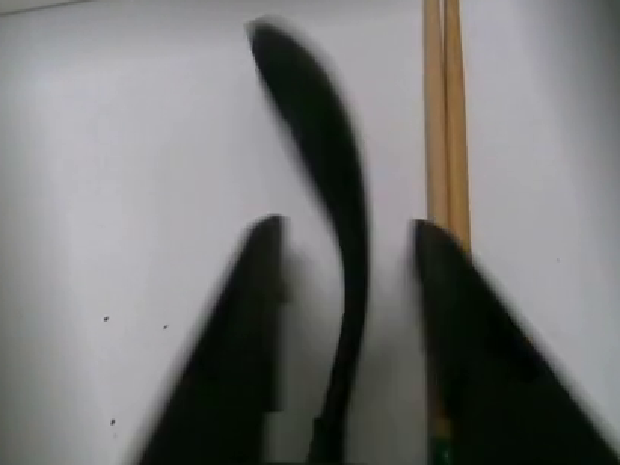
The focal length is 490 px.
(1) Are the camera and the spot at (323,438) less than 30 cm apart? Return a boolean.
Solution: True
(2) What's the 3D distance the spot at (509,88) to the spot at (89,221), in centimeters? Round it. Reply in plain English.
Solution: About 14 cm, straight-line.
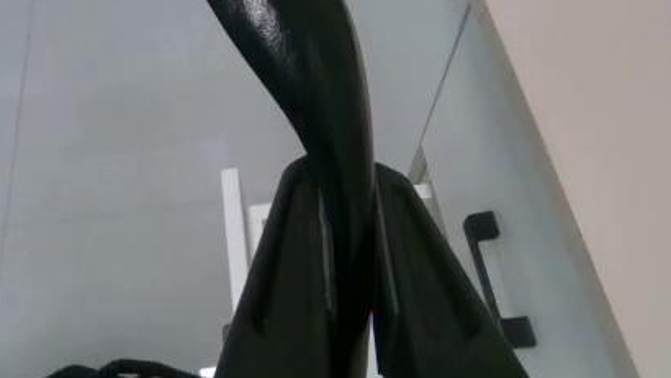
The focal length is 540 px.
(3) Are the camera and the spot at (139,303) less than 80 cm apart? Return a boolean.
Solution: False
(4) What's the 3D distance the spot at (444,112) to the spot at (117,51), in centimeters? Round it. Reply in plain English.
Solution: About 108 cm, straight-line.
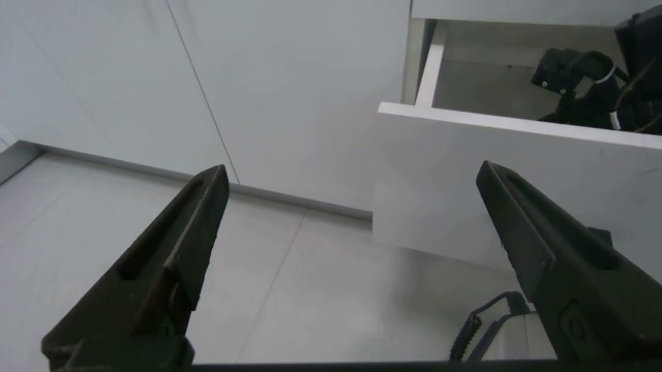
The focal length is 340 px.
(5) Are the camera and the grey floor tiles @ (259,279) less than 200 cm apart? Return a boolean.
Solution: True
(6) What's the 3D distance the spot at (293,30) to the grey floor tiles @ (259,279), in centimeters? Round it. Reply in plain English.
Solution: About 53 cm, straight-line.
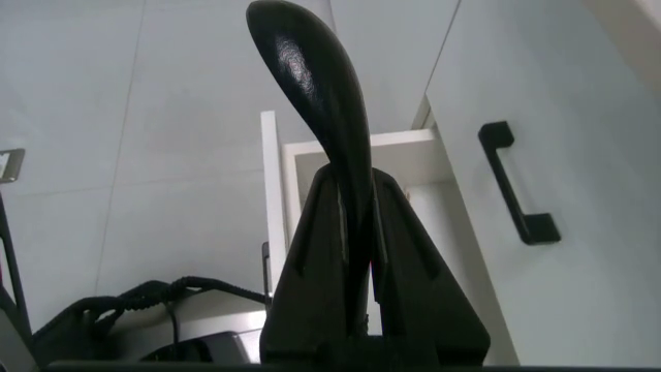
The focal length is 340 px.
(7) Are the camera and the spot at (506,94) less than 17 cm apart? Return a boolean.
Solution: False
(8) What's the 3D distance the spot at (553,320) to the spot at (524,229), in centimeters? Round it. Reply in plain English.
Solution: About 7 cm, straight-line.
